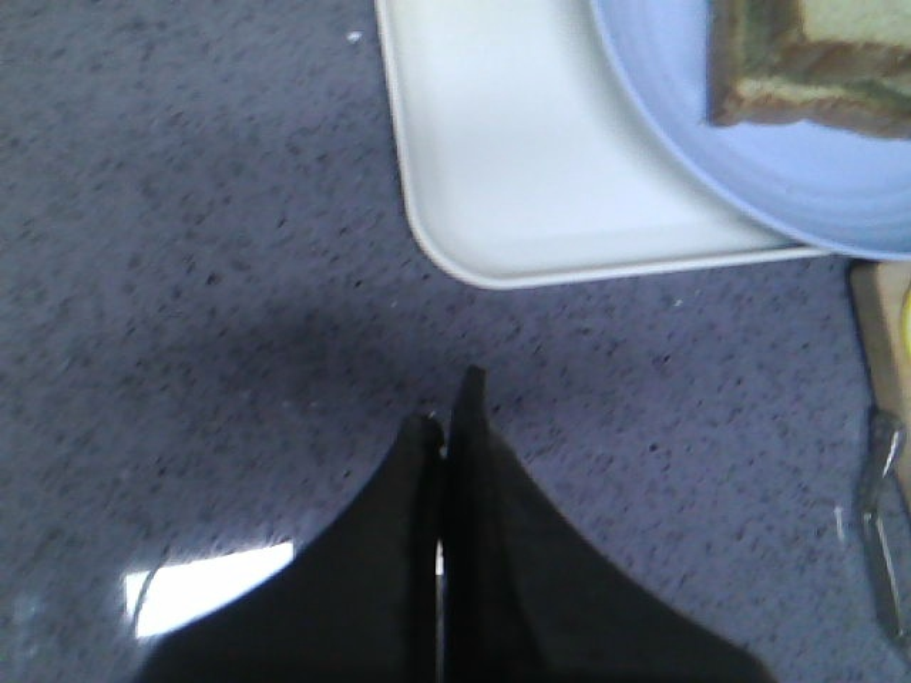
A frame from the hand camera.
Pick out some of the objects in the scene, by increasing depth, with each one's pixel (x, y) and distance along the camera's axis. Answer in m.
- bread slice: [745, 84]; 0.256 m
- wooden cutting board: [880, 290]; 0.263 m
- white plastic tray: [524, 160]; 0.270 m
- light blue plate: [847, 192]; 0.284 m

